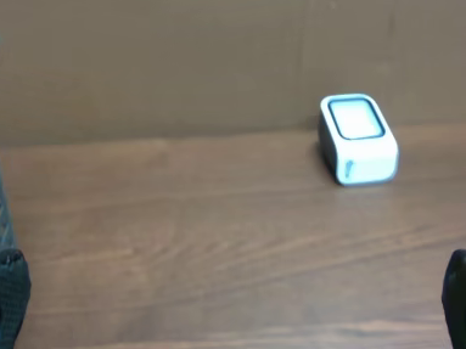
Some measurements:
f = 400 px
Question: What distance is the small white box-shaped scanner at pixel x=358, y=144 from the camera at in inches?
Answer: 22.3 inches.

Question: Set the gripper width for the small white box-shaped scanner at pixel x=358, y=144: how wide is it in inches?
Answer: 4.2 inches.

